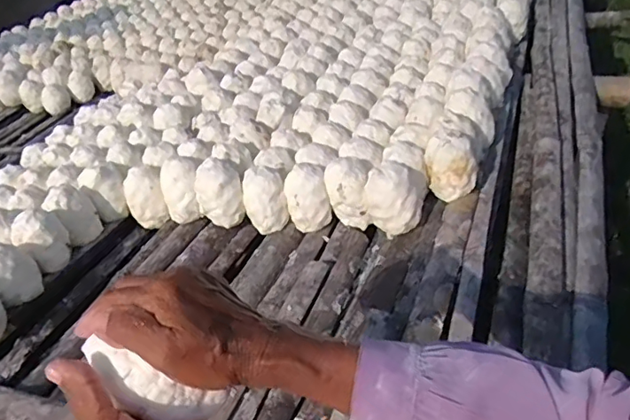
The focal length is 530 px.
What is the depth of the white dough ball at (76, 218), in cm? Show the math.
Edges: (52, 187), (94, 239)
Real size ≈ 11.9 cm
Size in the image = √((94 - 52)² + (239 - 187)²) = 67 px
Distance from the camera = focal length · real size / size in the image = 530 · 11.9 / 67 = 94.1 cm
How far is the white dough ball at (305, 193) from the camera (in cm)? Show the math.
Edges: (300, 162), (312, 232)
Real size ≈ 12.1 cm
Size in the image = √((312 - 300)² + (232 - 162)²) = 71 px
Distance from the camera = focal length · real size / size in the image = 530 · 12.1 / 71 = 90.3 cm
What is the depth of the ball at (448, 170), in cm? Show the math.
Edges: (450, 130), (450, 202)
Real size ≈ 11.8 cm
Size in the image = 202 - 130 = 72 px
Distance from the camera = focal length · real size / size in the image = 530 · 11.8 / 72 = 86.9 cm
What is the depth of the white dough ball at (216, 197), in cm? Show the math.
Edges: (213, 157), (223, 227)
Real size ≈ 12.5 cm
Size in the image = √((223 - 213)² + (227 - 157)²) = 71 px
Distance from the camera = focal length · real size / size in the image = 530 · 12.5 / 71 = 93.3 cm
